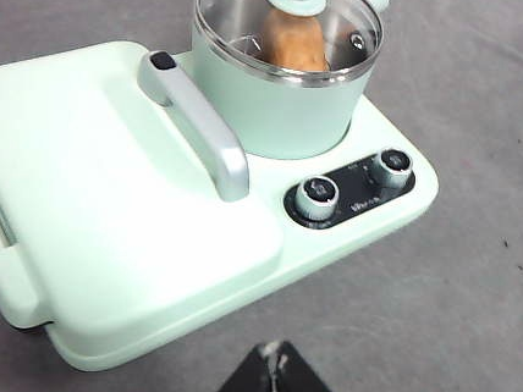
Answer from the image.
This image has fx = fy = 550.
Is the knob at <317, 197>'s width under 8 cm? Yes
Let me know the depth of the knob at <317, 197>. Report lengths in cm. About 43.8 cm
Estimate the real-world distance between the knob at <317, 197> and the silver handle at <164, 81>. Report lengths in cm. About 14.5 cm
